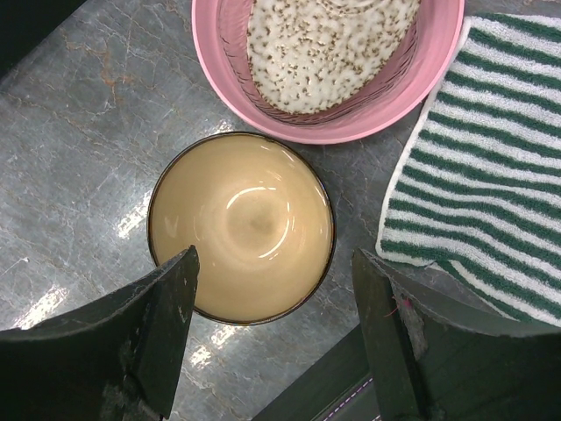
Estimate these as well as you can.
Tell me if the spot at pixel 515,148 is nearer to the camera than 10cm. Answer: no
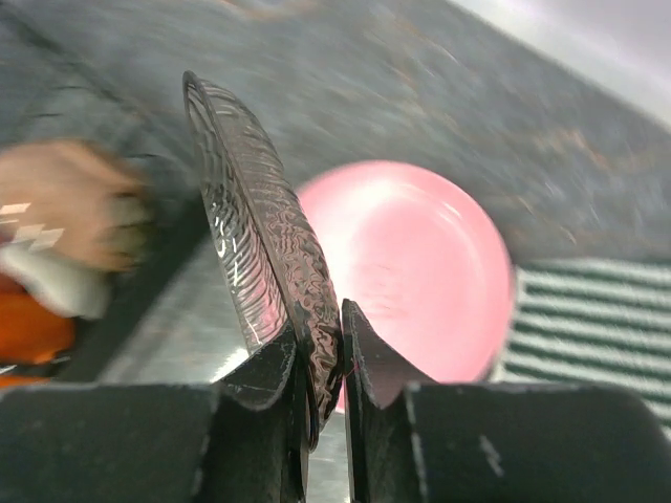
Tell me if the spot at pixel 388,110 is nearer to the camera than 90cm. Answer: yes
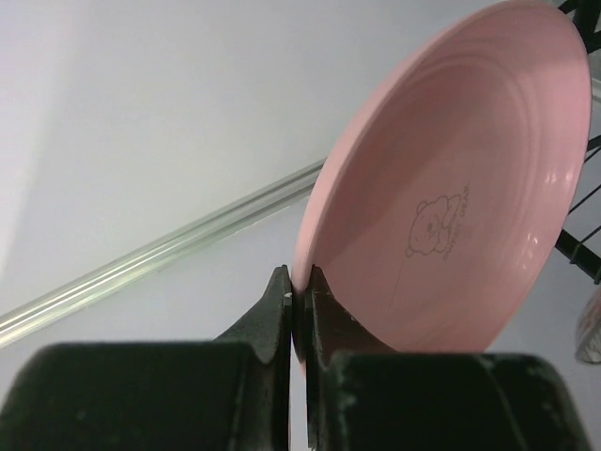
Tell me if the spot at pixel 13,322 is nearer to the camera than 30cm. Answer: no
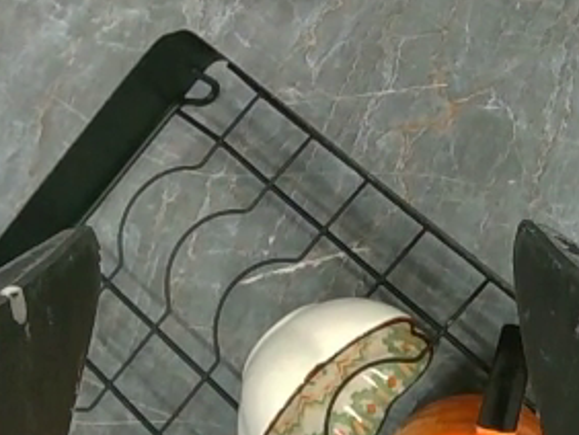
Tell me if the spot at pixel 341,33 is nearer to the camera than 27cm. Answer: no
